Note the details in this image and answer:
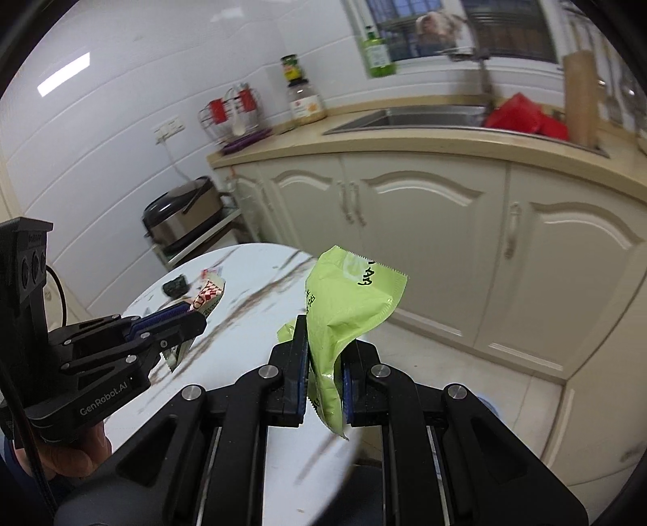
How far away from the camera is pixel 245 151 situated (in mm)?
1007

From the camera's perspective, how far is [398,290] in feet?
0.281

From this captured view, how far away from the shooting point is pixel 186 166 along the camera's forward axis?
1.102 meters

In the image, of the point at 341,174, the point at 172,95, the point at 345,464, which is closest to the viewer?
the point at 345,464

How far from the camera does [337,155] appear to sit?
65.2cm

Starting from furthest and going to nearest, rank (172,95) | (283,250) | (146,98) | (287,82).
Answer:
1. (287,82)
2. (172,95)
3. (146,98)
4. (283,250)

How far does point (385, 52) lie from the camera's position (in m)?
0.790

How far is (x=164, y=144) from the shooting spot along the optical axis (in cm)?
97.9

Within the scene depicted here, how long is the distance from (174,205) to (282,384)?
3.307ft

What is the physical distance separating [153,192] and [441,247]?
4.164 ft

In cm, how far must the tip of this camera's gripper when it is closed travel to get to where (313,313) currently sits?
3.6

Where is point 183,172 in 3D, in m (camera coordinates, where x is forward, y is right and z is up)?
(1.103, -0.717, 0.463)

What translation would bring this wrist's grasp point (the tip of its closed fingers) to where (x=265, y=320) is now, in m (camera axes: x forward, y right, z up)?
(0.187, -0.075, -0.041)

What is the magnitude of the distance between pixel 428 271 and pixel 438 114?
23.41 inches

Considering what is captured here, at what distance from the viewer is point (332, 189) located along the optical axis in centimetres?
76.0

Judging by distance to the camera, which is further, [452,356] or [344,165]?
[452,356]

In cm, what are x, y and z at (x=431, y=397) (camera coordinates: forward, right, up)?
(6.8, 3.6, -4.5)

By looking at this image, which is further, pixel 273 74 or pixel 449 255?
pixel 273 74

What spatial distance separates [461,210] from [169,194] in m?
1.044

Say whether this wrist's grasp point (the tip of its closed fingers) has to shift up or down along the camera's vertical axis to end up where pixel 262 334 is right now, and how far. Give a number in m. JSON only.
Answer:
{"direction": "down", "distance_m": 0.056}

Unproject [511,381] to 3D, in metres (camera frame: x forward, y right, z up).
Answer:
(0.687, 0.749, -0.474)

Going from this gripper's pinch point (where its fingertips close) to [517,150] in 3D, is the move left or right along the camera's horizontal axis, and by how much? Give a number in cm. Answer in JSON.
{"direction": "right", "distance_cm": 36.4}

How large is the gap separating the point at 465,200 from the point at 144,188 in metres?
1.314

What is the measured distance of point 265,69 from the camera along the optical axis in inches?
39.87

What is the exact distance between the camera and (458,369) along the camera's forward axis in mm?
824

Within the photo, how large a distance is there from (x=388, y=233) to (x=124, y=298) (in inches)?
51.11
